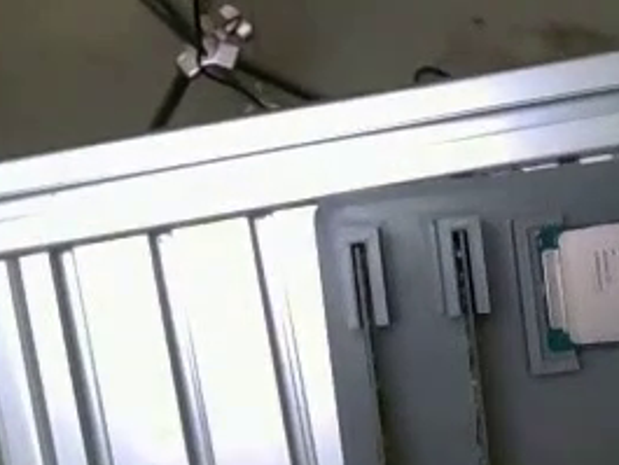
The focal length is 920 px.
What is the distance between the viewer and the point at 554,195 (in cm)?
33.5

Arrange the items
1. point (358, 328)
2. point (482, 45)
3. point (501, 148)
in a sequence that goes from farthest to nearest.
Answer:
1. point (482, 45)
2. point (501, 148)
3. point (358, 328)

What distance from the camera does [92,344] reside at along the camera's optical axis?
360mm

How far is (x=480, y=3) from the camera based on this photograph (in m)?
1.232

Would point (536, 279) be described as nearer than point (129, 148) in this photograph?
Yes

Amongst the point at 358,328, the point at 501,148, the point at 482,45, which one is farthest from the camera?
the point at 482,45

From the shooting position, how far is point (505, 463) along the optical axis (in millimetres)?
334

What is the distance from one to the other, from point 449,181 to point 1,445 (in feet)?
0.665

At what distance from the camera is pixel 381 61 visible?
1.236 metres

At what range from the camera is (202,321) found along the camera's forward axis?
0.357 meters

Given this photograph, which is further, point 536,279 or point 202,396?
point 202,396

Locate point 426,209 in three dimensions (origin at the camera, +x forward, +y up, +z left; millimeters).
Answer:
(340, 8, -43)

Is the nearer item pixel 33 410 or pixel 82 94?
pixel 33 410

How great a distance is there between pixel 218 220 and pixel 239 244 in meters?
0.012

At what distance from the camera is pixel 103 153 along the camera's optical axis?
360 mm

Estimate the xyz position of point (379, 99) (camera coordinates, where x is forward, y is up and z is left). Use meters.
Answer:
(0.352, 0.050, -0.027)

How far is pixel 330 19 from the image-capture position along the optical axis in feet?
4.083

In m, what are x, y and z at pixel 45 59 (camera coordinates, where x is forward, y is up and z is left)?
(1.294, 0.232, 0.356)

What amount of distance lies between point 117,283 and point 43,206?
0.136 feet

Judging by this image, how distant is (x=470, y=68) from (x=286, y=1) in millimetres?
261

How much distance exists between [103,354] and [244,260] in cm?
6.5

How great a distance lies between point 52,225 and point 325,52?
0.919 meters

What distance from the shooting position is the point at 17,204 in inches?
14.38
